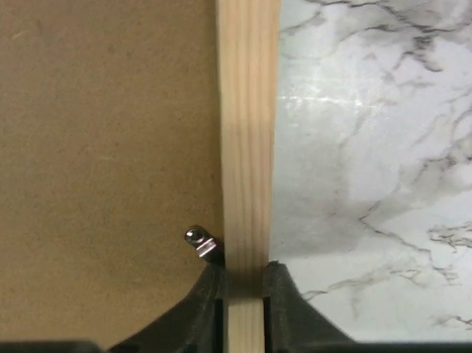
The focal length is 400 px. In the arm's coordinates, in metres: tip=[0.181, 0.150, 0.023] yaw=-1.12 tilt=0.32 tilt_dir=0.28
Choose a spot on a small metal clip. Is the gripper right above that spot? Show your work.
Small metal clip: at (200, 239)
Going straight down, the gripper lands at: (249, 273)
Gap right in the picture ≈ -0.017 m
Gap up in the picture ≈ 0.014 m
Picture right, in the arm's axes = (cos(yaw), sin(yaw)) = (cos(-1.12), sin(-1.12)) = (0.436, -0.900)
Picture up, in the arm's axes = (-sin(yaw), cos(yaw)) = (0.900, 0.436)
Move = gap right · picture right + gap up · picture up = -0.017 · (0.436, -0.900) + 0.014 · (0.900, 0.436) = (0.005, 0.021) m
Goal = tip + move = (0.181, 0.150) + (0.005, 0.021) = (0.186, 0.171) m
Distance to move = √(0.005² + 0.021²) = 0.022 m
Lined up (within 0.02 m)? 0.022 ≥ 0.02, so no
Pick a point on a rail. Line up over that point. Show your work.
Rail: at (248, 108)
Going straight down, the gripper lands at: (249, 273)
Gap right in the picture ≈ 0.002 m
Gap up in the picture ≈ 0.061 m
Picture right, in the arm's axes = (cos(yaw), sin(yaw)) = (cos(-1.12), sin(-1.12)) = (0.436, -0.900)
Picture up, in the arm's axes = (-sin(yaw), cos(yaw)) = (0.900, 0.436)
Move = gap right · picture right + gap up · picture up = 0.002 · (0.436, -0.900) + 0.061 · (0.900, 0.436) = (0.056, 0.025) m
Goal = tip + move = (0.181, 0.150) + (0.056, 0.025) = (0.237, 0.175) m
Distance to move = √(0.056² + 0.025²) = 0.061 m
Lined up already (within 0.02 m)? 0.061 ≥ 0.02, so no
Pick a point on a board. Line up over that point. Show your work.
Board: at (71, 128)
Going straight down, the gripper lands at: (249, 273)
Gap right in the picture ≈ -0.051 m
Gap up in the picture ≈ 0.057 m
Picture right, in the arm's axes = (cos(yaw), sin(yaw)) = (cos(-1.12), sin(-1.12)) = (0.436, -0.900)
Picture up, in the arm's axes = (-sin(yaw), cos(yaw)) = (0.900, 0.436)
Move = gap right · picture right + gap up · picture up = -0.051 · (0.436, -0.900) + 0.057 · (0.900, 0.436) = (0.029, 0.071) m
Goal = tip + move = (0.181, 0.150) + (0.029, 0.071) = (0.210, 0.221) m
Distance to move = √(0.029² + 0.071²) = 0.077 m
Lined up already (within 0.02 m)? 0.077 ≥ 0.02, so no
